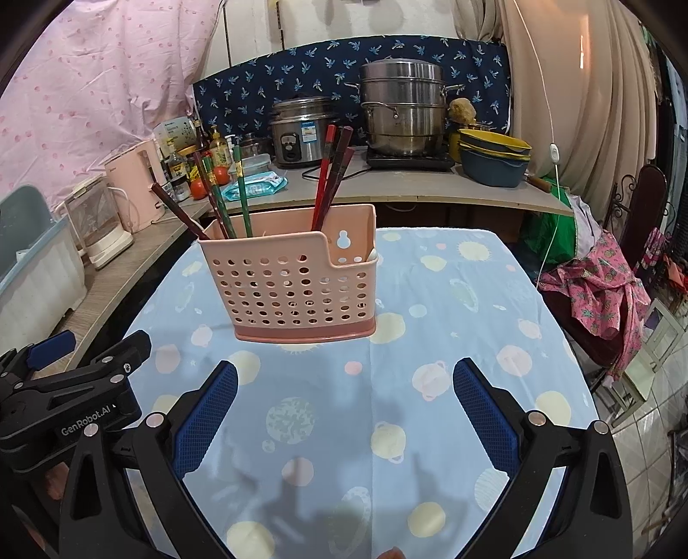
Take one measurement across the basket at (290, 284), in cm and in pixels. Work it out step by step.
Physical span ≈ 15.8 cm
Edges: (285, 209), (294, 342)
Span in the image = √((294 − 285)² + (342 − 209)²) = 133 px
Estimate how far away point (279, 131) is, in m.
0.79
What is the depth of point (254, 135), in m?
1.06
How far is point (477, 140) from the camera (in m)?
0.59
